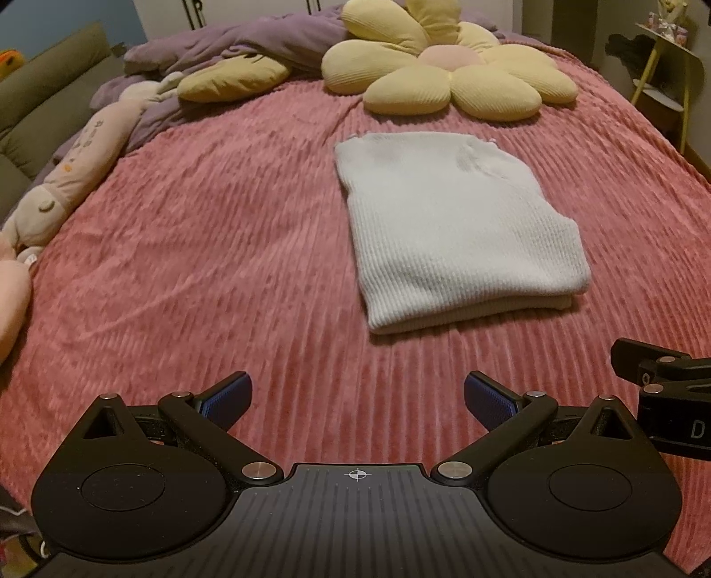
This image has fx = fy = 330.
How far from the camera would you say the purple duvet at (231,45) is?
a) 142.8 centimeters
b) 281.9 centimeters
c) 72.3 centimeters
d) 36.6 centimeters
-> c
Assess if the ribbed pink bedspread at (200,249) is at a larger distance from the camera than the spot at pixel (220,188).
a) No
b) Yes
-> a
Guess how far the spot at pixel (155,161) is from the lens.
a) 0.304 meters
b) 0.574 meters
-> b
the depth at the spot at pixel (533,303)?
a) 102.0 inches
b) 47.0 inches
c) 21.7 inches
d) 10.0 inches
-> d
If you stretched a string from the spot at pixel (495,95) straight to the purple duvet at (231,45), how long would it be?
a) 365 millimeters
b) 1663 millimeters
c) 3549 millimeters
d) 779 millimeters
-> d
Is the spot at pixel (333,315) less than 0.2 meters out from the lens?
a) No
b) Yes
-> a
